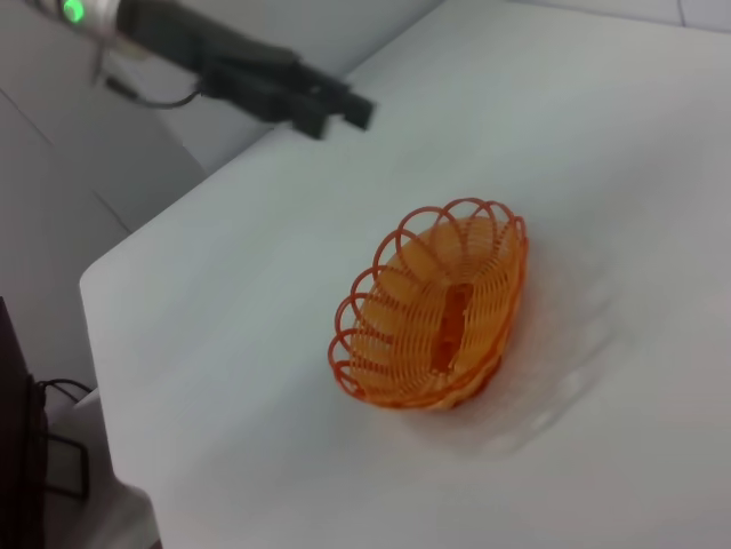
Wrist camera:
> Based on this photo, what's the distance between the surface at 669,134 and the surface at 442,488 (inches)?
~13.4 inches.
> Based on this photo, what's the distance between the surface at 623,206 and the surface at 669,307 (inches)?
~4.2 inches.
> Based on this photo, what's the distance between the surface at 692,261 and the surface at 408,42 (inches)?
~22.5 inches.
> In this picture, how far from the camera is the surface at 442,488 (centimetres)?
~45.0 centimetres.
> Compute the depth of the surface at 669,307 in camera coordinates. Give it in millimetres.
~459 millimetres.
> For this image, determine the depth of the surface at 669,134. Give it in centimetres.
~56.6 centimetres.
